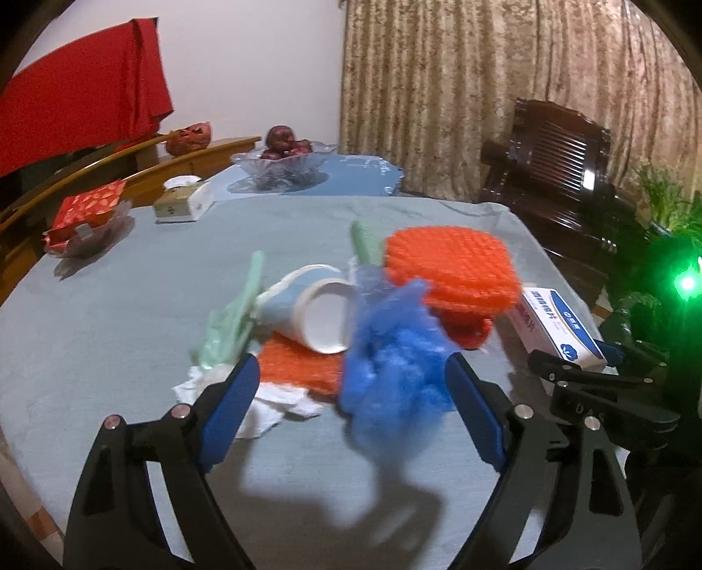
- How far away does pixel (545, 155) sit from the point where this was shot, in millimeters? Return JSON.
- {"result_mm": 1238}
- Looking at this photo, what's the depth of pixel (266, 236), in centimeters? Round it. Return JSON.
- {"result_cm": 39}
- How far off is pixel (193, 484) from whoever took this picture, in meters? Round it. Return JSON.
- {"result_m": 0.04}
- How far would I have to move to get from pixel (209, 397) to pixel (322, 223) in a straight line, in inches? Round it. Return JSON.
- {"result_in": 14}
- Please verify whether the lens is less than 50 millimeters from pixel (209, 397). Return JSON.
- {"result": false}
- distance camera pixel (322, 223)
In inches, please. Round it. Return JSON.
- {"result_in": 16}
